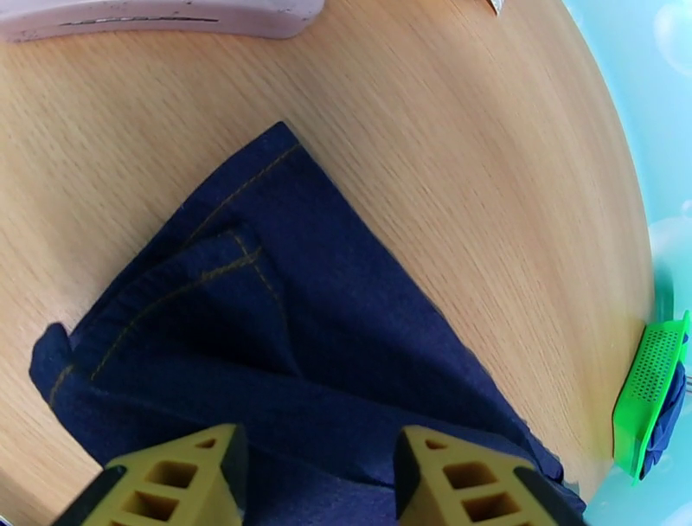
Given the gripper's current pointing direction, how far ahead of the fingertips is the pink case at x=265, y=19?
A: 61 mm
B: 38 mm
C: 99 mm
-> C: 99 mm
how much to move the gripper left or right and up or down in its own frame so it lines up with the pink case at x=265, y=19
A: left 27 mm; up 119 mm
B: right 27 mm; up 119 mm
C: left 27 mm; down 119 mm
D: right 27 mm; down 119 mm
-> A: left 27 mm; up 119 mm
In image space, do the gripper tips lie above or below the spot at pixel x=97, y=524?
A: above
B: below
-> A: above
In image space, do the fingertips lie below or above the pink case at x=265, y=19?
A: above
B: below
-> B: below
